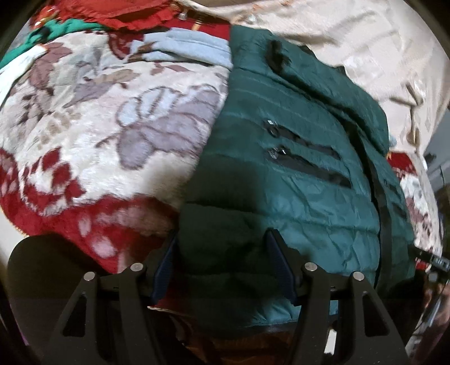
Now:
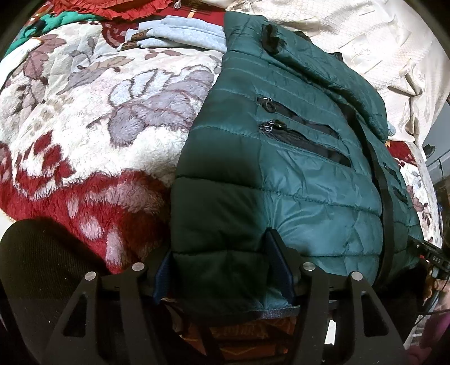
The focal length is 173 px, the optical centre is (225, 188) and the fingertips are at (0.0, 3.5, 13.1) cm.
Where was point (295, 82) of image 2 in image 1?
[299, 101]
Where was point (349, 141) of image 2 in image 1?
[350, 162]
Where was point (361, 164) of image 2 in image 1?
[361, 184]
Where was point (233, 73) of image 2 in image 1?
[240, 96]
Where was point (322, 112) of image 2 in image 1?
[325, 132]
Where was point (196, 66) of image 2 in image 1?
[203, 86]
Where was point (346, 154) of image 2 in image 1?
[346, 176]
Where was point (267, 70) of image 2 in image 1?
[273, 90]
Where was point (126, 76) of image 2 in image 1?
[133, 93]
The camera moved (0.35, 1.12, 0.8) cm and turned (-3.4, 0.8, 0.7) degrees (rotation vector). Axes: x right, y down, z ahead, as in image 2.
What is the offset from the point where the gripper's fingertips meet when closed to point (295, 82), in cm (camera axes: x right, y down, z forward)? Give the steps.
In image 1: (299, 101)
Lens distortion: too large to triangulate
Depth by eye: about 20.3 cm
Right of the camera: about 10.2 cm
Down from the camera: about -15.5 cm
From the fingertips = (right, down, depth) - fingertips = (10.2, -15.5, 20.3) - (0.0, 3.5, 13.1) = (10.2, -19.0, 7.2) cm
Would closing now pinch that exact spot? no
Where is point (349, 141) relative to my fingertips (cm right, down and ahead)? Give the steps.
In image 1: (350, 162)
Lens distortion: too large to triangulate
Depth by eye: about 17.2 cm
Right of the camera: about 15.8 cm
Down from the camera: about -5.9 cm
From the fingertips = (right, down, depth) - fingertips = (15.8, -5.9, 17.2) - (0.0, 3.5, 13.1) = (15.8, -9.4, 4.1) cm
Would closing now pinch that exact spot? no
